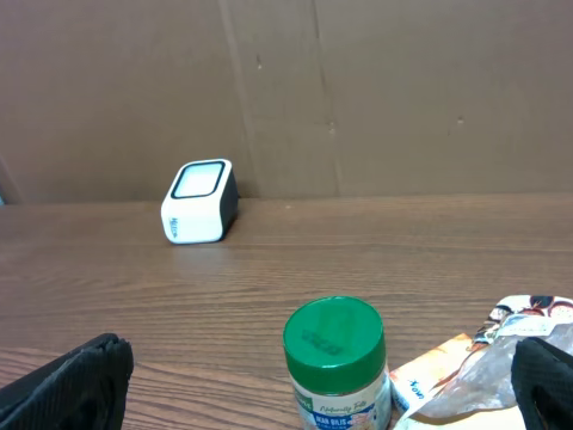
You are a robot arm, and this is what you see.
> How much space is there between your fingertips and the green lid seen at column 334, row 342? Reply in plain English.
The green lid seen at column 334, row 342 sits 153 millimeters from the gripper's fingertips.
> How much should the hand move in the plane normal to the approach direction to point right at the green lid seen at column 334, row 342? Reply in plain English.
The sideways and vertical offset from the gripper's axis to the green lid seen at column 334, row 342 is 3 millimeters to the right and 102 millimeters down.
